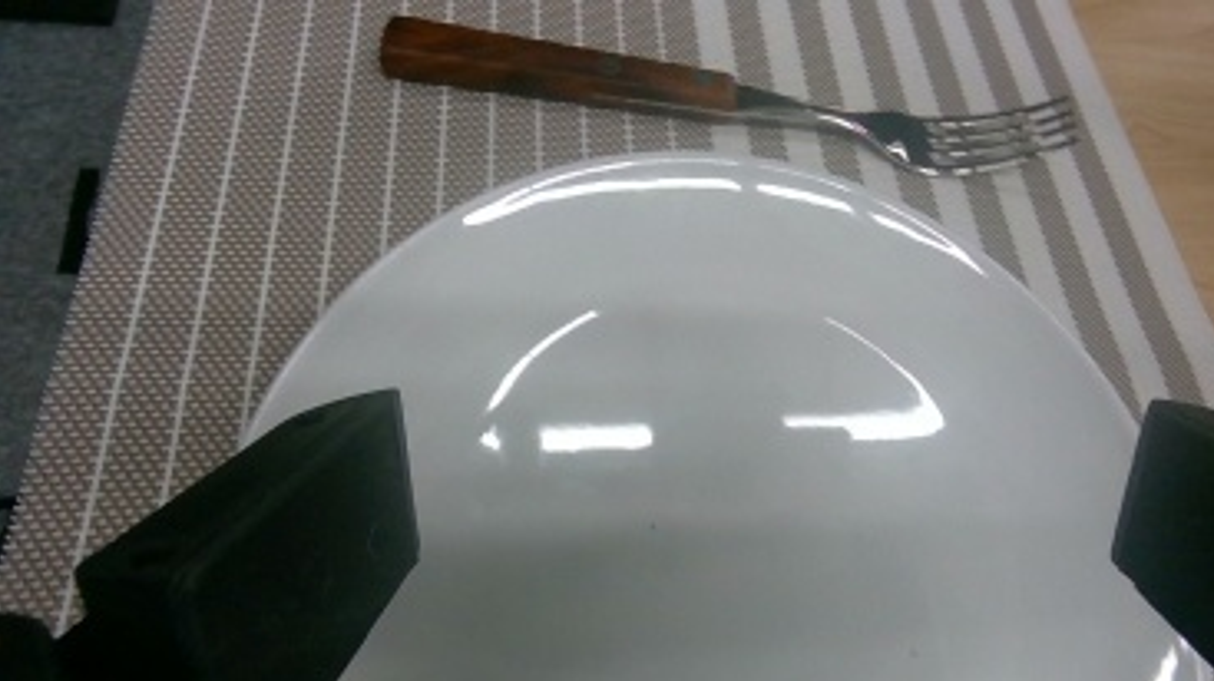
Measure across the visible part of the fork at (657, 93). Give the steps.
Actual size ≈ 21.6 cm
Opposite edges: (382, 60), (1068, 144)
Size in the image = √((1068 - 382)² + (144 - 60)²) = 691 px
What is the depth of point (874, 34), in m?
0.243
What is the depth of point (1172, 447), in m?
0.081
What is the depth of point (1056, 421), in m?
0.177
